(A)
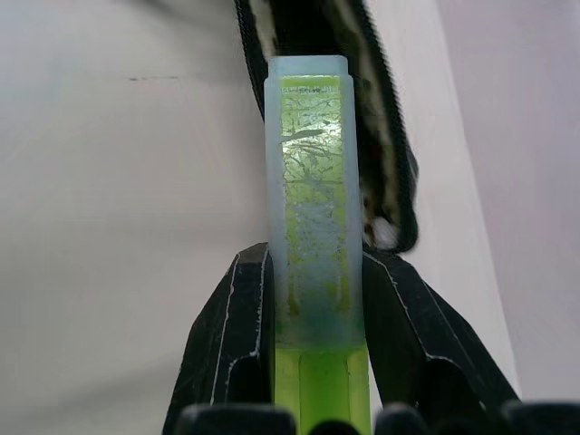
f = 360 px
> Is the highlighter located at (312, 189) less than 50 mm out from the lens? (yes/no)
no
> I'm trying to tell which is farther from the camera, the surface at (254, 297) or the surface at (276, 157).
The surface at (276, 157) is the farther one.
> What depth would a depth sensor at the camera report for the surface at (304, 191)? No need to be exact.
88 mm or so.
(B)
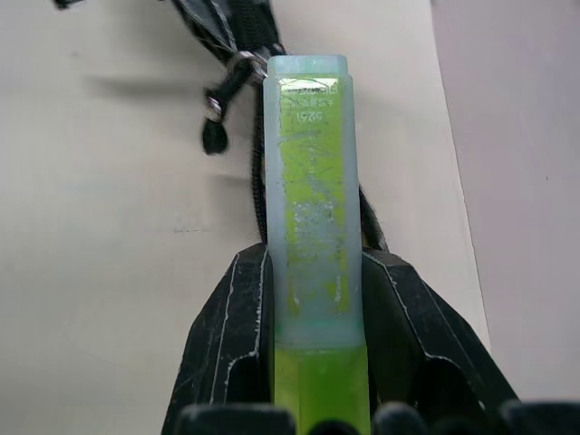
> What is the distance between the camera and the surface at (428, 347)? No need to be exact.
I'd estimate 60 mm.
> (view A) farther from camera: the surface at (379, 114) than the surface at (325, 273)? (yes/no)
yes
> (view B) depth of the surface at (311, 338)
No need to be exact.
Around 87 mm.
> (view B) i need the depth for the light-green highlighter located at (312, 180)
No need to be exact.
About 92 mm from the camera.
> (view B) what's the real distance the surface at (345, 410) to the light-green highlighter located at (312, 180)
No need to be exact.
About 57 mm apart.
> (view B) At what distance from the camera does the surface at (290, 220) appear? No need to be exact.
Looks like 91 mm.
